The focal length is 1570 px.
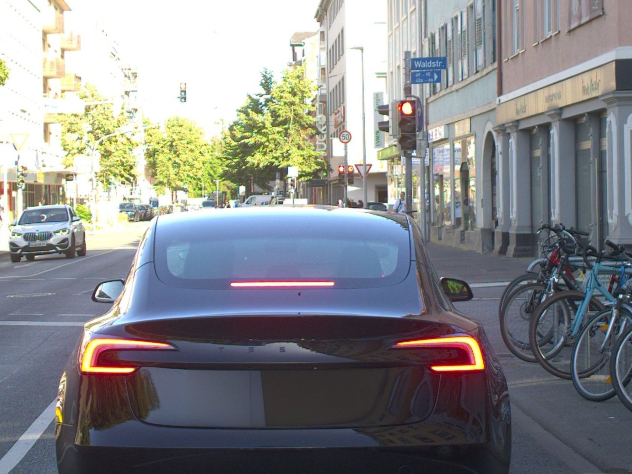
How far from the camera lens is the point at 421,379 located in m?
5.76

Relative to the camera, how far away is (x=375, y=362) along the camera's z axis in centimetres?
578

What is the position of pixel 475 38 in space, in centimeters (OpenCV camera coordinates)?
(470, -582, 4634)

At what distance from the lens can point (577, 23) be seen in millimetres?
32080

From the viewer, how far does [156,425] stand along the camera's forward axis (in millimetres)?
5733

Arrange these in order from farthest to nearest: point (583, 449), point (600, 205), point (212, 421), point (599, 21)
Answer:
point (600, 205)
point (599, 21)
point (583, 449)
point (212, 421)

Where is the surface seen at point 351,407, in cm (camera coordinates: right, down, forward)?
(13, 62, 575)

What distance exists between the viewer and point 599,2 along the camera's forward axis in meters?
29.8

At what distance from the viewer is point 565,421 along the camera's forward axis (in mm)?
10542

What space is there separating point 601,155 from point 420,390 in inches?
1075

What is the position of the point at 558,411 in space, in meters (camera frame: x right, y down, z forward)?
(1.69, 1.21, 11.01)

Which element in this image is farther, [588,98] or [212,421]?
[588,98]

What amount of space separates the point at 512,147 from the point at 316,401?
34028mm

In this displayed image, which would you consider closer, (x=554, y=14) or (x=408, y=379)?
(x=408, y=379)

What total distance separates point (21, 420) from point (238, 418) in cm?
539

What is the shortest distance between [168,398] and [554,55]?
29.7m

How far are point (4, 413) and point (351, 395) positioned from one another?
5.96 m

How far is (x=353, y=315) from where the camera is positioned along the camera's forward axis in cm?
580

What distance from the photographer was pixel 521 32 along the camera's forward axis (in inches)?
1535

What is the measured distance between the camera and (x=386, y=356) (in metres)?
5.77

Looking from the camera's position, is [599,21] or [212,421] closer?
[212,421]

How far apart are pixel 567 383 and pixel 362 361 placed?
7.06 metres

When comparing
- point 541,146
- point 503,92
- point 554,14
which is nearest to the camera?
point 554,14
